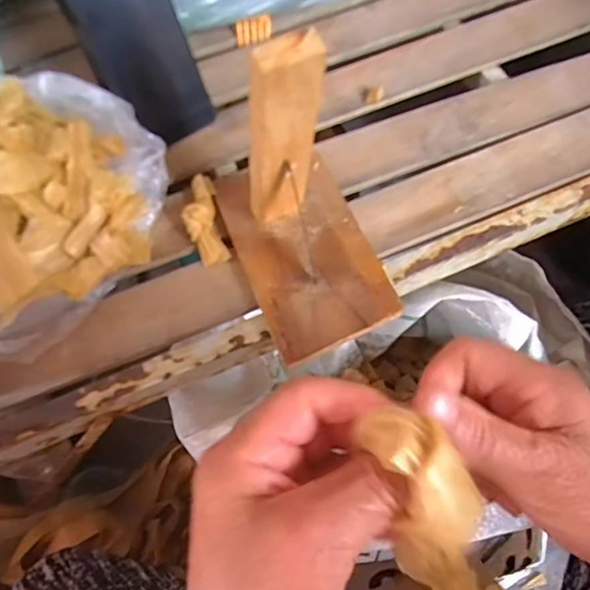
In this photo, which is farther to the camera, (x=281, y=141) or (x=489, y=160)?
(x=489, y=160)

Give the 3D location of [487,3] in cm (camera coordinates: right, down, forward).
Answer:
(20.8, -31.4, 56.5)

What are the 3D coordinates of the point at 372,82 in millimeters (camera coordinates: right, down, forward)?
(75, -206, 507)

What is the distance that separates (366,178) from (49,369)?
0.301 meters

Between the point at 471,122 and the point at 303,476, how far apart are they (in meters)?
0.397

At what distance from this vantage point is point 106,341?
405 millimetres

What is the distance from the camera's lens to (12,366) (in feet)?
1.293

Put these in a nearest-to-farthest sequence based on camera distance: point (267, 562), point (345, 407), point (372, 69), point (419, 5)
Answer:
1. point (267, 562)
2. point (345, 407)
3. point (372, 69)
4. point (419, 5)

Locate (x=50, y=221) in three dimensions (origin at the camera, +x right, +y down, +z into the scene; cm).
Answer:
(-19.5, -5.8, 41.6)

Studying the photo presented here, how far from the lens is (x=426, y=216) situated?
0.446 metres

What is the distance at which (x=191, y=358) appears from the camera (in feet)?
1.297

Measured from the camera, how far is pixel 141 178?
1.461 ft

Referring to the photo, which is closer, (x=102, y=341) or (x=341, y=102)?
(x=102, y=341)

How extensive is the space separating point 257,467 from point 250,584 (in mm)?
36

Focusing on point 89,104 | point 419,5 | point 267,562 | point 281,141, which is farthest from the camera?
point 419,5

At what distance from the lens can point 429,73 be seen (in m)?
0.517

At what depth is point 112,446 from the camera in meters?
0.731

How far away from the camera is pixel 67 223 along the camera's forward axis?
42.1 centimetres

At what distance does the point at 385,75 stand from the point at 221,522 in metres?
0.459

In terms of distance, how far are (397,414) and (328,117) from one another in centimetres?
40.0

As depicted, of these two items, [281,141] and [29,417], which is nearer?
[281,141]

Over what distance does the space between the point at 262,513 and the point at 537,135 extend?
434 millimetres

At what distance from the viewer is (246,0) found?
517 mm
